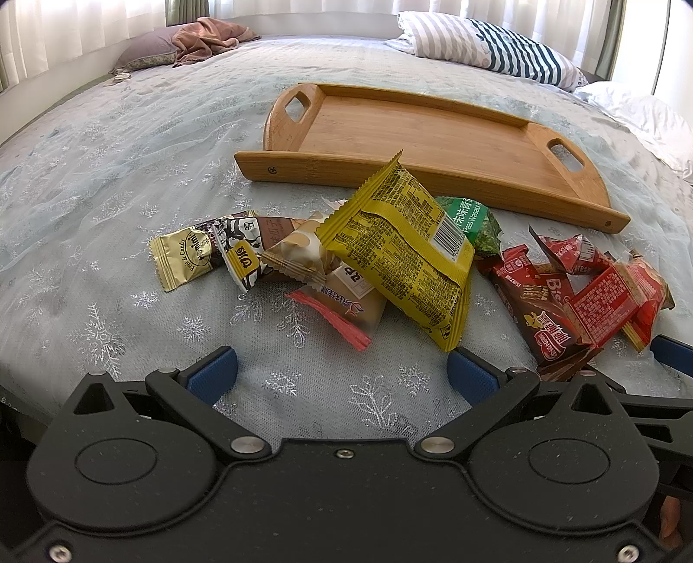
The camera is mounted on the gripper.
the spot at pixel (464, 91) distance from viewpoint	51.0 centimeters
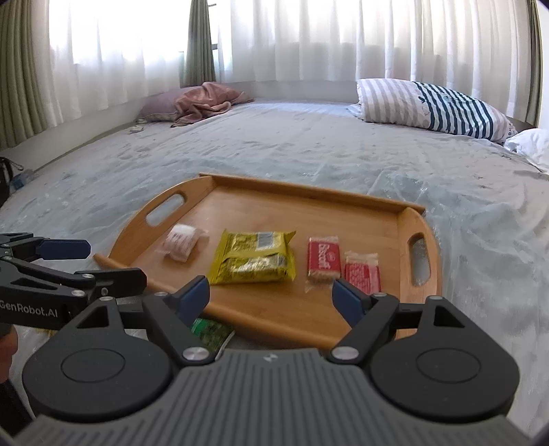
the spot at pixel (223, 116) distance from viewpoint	107.5 centimeters
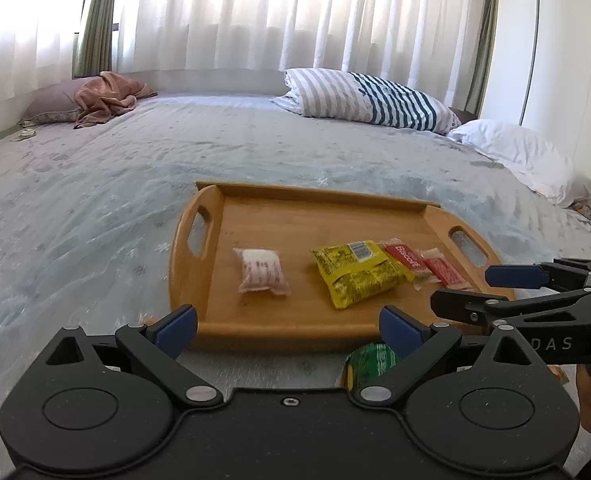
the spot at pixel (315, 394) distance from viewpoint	6.1 centimeters
